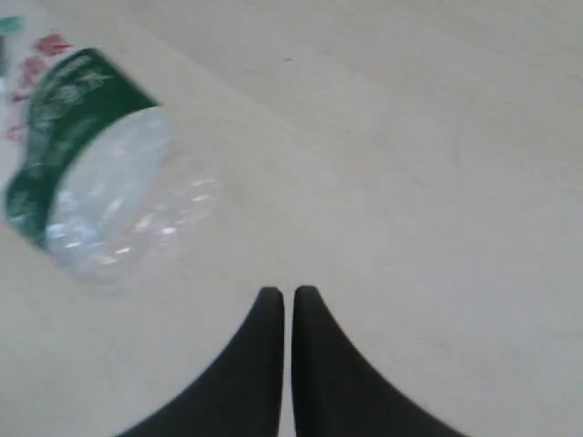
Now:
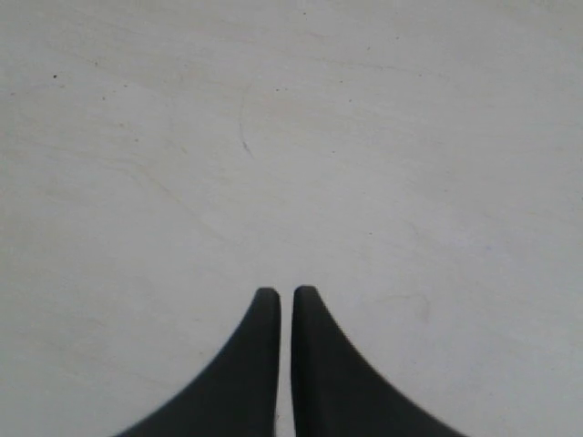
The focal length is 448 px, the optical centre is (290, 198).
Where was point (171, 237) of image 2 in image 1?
[361, 227]
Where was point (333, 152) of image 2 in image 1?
[549, 177]
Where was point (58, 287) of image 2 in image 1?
[258, 247]
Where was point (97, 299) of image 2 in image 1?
[288, 265]
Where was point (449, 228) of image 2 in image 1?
out of view
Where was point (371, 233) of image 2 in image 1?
[571, 268]
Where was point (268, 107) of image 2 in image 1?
[486, 118]
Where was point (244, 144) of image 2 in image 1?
[451, 152]
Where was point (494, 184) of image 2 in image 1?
out of view
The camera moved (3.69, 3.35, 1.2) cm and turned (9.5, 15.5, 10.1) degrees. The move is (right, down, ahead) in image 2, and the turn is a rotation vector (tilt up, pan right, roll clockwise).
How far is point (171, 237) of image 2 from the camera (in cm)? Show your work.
Same point in image 1: (361, 227)
Lens distortion: small
Corrected for the turn = (361, 227) rotated by (-9.5, -15.5, -10.1) degrees = (250, 300)
Shift in x = 250 - 171 = 79 px
Pixels from centre = 250 - 290 = -40 px
Depth = (focal length * move right - pixels from centre * move ahead) / shift = (448 * 3.69 - (-40) * 1.2) / 79 = (1653.12 - (-48)) / 79 = 1701.12 / 79 = 21.5 cm
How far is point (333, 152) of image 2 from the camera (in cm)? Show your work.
Same point in image 1: (549, 177)
Lens distortion: small
Corrected for the turn = (549, 177) rotated by (-9.5, -15.5, -10.1) degrees = (406, 219)
Shift in x = 406 - 333 = 73 px
Pixels from centre = 406 - 290 = 116 px
Depth = (focal length * move right - pixels from centre * move ahead) / shift = (448 * 3.69 - 116 * 1.2) / 73 = (1653.12 - 139.2) / 73 = 1513.92 / 73 = 20.7 cm
